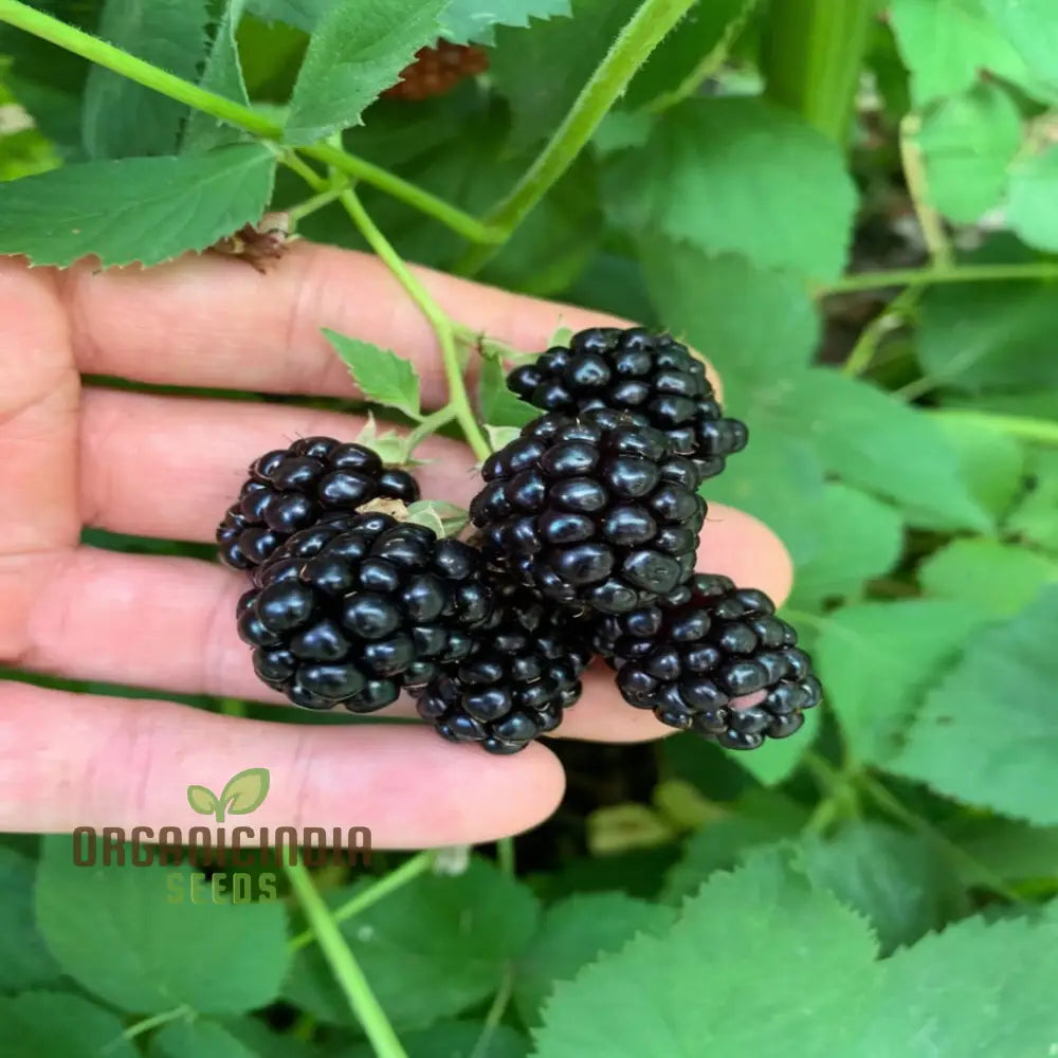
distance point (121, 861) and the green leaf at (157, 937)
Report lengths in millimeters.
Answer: Approx. 12 mm
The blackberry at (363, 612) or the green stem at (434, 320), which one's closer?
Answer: The blackberry
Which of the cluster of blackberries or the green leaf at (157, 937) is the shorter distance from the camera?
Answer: The cluster of blackberries
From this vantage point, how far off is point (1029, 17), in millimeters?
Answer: Approx. 168 mm
